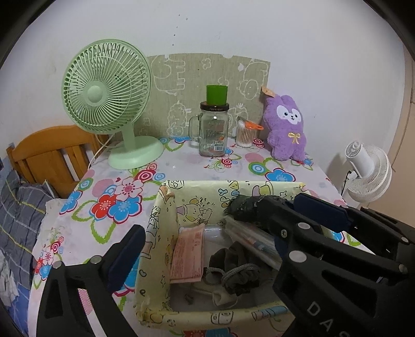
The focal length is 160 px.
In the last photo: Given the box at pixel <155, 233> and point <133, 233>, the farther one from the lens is the box at pixel <155, 233>.
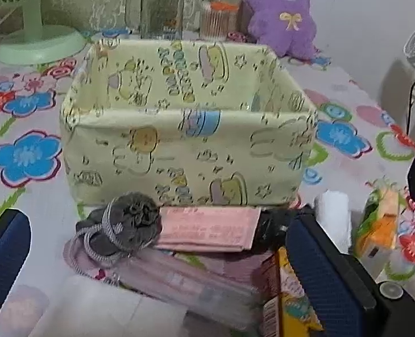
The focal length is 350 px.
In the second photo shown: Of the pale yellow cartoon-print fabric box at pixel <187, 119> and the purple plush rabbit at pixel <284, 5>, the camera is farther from the purple plush rabbit.
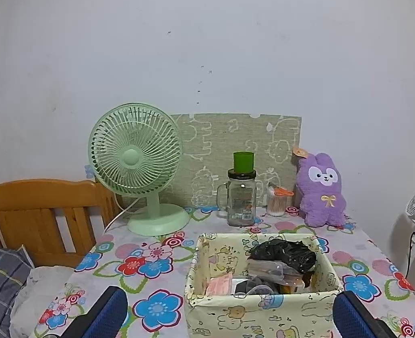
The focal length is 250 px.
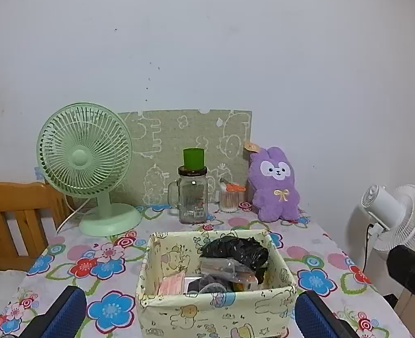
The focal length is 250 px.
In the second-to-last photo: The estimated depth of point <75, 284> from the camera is 406 mm.
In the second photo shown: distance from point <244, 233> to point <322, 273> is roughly 158 mm
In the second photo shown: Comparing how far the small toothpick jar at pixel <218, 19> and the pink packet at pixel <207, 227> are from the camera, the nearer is the pink packet.
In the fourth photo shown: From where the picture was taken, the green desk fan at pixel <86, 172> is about 488 mm away.
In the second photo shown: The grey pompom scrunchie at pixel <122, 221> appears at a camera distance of 228 mm.
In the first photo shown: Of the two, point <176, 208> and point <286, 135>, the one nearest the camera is point <176, 208>.
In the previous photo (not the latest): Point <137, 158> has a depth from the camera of 510 mm.
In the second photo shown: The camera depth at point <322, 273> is 93 mm.
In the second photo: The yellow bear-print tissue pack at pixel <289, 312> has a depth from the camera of 195 mm.
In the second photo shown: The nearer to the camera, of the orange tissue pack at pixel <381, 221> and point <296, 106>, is the orange tissue pack at pixel <381, 221>.
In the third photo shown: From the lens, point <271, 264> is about 316 mm away.
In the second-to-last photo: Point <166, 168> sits 541 mm from the camera.
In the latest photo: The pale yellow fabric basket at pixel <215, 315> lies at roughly 263 mm from the camera.
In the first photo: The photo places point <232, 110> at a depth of 487 mm.
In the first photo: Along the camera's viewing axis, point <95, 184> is 327 mm out.
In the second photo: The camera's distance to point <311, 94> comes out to 513 mm.
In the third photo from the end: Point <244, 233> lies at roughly 251 mm from the camera.
